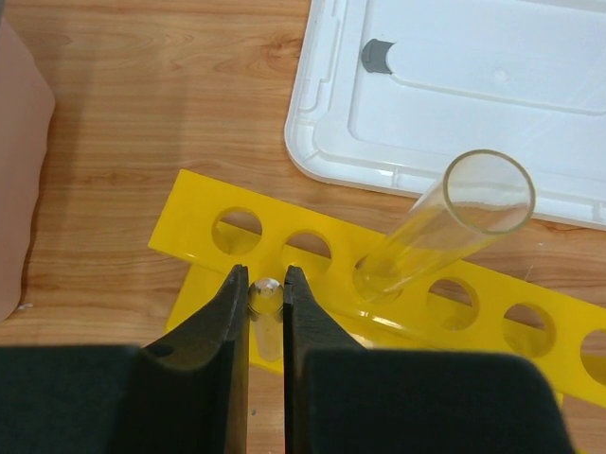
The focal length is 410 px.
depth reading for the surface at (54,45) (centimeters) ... 30.2
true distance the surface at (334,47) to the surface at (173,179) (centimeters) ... 15.3
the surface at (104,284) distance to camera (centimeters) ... 25.6
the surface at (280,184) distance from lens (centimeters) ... 27.8
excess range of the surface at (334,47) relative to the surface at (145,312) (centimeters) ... 5.0
